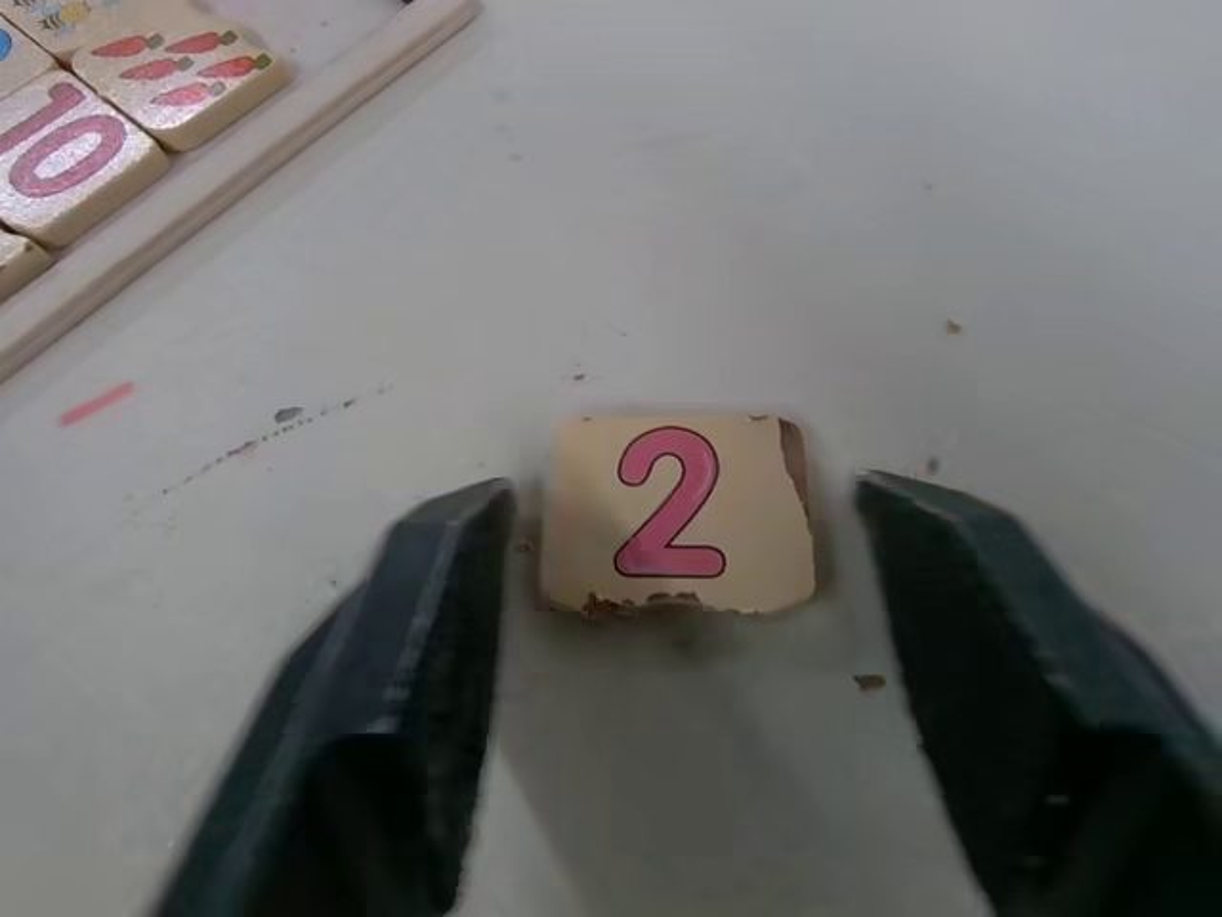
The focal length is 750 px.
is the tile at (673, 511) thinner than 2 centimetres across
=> no
